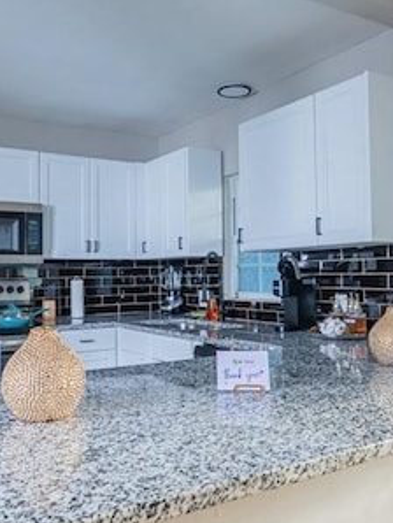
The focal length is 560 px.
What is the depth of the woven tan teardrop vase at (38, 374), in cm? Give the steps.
Edges: (42, 326), (42, 422)
Real size ≈ 21.3 cm
Apparent size = 422 − 326 = 96 px
Distance from the camera = focal length × real size ÷ apparent size = 560 × 21.3 ÷ 96 = 124.2 cm
